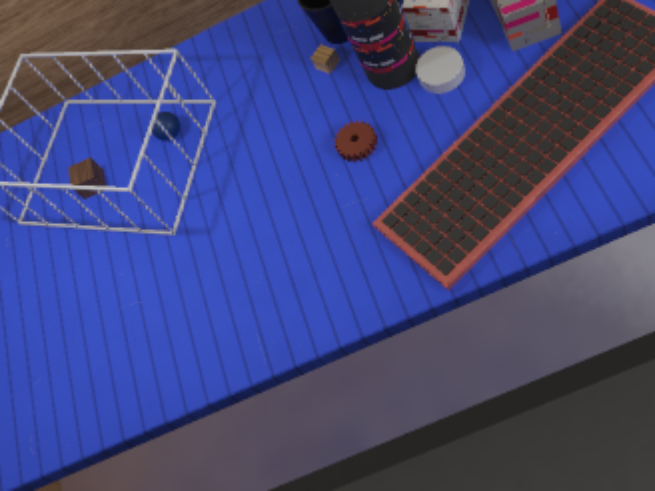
[request] The bottle near (366, 4) to the gear near (356, 140), how far?
A: 15.9 inches
B: 7.9 inches
[reply] B
[request] The cylinder near (440, 68) to the spot at pixel (636, 240), how far?
A: 20.0 inches
B: 12.9 inches
C: 48.1 inches
D: 31.0 inches
[reply] D
[request] The spot at pixel (396, 20) to the spot at pixel (580, 104), how far?
A: 22.6 inches
B: 9.7 inches
C: 14.8 inches
[reply] B
[request] The spot at pixel (110, 432) to the spot at pixel (280, 374), how far?
A: 2.3 inches
B: 4.6 inches
C: 1.2 inches
D: 9.0 inches
[reply] D
